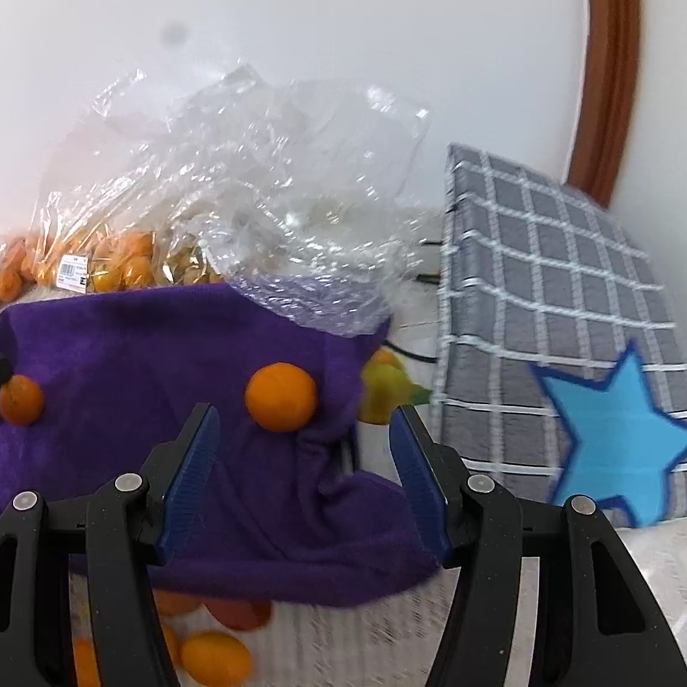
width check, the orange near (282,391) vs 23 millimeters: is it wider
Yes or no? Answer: Yes
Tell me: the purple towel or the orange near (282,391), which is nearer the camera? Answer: The orange
